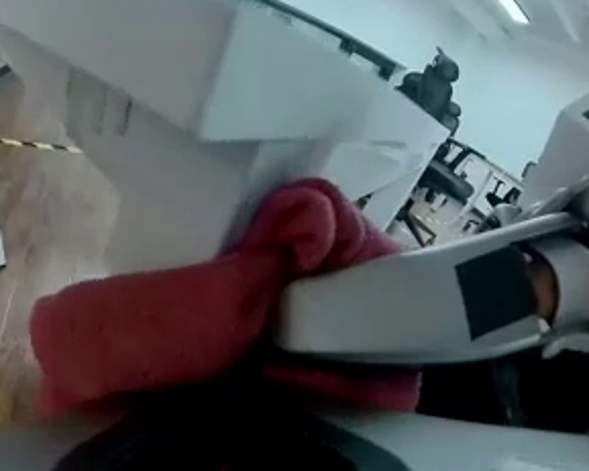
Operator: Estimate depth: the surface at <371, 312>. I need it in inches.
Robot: 3.3 inches
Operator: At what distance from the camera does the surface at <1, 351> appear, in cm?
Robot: 50.6 centimeters
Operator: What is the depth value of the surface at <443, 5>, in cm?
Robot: 382.9 centimeters
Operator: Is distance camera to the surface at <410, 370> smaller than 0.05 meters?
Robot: no
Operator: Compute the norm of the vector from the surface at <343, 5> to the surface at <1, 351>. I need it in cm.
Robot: 455.0 centimeters
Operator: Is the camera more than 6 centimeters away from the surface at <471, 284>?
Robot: yes
